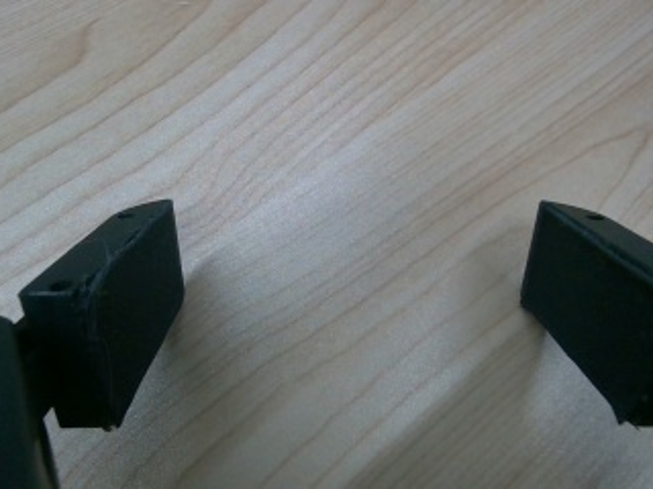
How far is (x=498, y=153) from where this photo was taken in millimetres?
119

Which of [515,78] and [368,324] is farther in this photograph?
[515,78]

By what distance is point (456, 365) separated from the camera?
0.324 feet

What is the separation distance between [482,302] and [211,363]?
0.064m

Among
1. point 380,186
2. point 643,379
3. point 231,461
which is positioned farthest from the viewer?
point 380,186

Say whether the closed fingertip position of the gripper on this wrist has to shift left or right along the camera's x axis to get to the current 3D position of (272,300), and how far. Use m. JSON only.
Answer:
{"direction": "left", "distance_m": 0.023}

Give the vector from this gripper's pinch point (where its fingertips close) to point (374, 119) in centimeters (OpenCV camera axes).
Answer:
(0.3, -4.1, 1.0)

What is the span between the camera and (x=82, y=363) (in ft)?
0.217

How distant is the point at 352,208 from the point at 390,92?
0.039 m

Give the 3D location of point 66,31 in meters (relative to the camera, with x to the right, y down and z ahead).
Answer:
(-0.079, -0.065, 0.133)

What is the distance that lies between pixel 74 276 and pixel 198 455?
4.8cm

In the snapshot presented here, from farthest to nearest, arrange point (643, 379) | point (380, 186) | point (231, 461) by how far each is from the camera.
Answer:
1. point (380, 186)
2. point (231, 461)
3. point (643, 379)

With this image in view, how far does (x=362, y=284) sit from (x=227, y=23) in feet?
0.302

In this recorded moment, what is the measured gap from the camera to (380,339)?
0.101m

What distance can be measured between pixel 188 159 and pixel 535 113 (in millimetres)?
97

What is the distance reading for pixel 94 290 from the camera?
0.214 ft

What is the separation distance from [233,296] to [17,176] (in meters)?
0.067

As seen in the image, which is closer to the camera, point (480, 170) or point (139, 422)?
point (139, 422)

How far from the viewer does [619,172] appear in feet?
0.386

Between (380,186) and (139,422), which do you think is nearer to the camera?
(139,422)

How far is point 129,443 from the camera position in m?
0.092

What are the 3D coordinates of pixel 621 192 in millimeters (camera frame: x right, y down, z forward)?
(78, -14, 116)

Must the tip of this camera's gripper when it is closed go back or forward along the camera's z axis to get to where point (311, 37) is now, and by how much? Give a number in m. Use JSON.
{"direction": "forward", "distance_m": 0.021}

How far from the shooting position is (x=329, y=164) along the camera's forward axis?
0.117 metres

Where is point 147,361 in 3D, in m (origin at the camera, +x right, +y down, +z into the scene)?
(-0.033, 0.022, 0.081)

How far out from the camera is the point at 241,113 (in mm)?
122

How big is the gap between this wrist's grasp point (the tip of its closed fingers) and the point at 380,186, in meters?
0.022
